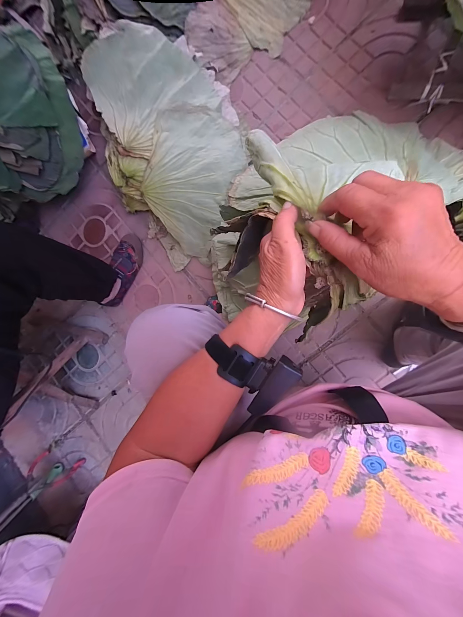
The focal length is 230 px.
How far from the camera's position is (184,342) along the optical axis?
0.29 m

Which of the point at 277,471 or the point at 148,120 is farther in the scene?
the point at 148,120

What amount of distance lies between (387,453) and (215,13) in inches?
42.52

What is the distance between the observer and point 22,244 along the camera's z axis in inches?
17.07

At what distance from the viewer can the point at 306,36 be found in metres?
0.67

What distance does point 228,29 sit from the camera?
66.6 centimetres

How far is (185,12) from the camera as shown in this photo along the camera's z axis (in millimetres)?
642

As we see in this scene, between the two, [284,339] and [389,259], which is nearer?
[389,259]

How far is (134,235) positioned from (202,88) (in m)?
0.47

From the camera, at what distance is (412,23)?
24.18 inches

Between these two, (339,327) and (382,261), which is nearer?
(382,261)

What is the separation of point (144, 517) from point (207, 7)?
1121mm

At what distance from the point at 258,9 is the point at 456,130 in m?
0.65

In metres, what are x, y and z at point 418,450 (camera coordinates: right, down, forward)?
(0.159, 0.121, 0.196)

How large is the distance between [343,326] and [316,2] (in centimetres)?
92.6

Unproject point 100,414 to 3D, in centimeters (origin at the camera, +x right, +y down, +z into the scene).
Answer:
(-47.8, 38.4, 83.8)

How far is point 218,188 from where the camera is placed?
0.65m

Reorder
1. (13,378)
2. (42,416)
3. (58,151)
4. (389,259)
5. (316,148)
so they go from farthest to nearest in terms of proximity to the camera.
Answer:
1. (42,416)
2. (58,151)
3. (316,148)
4. (13,378)
5. (389,259)

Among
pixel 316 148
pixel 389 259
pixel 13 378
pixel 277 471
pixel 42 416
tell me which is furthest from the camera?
pixel 42 416

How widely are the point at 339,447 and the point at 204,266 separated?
2.069ft

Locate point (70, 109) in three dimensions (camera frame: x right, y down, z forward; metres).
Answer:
(-0.431, -0.532, 0.615)

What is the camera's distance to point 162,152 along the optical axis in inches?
25.68

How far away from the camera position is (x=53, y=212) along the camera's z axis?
841 mm
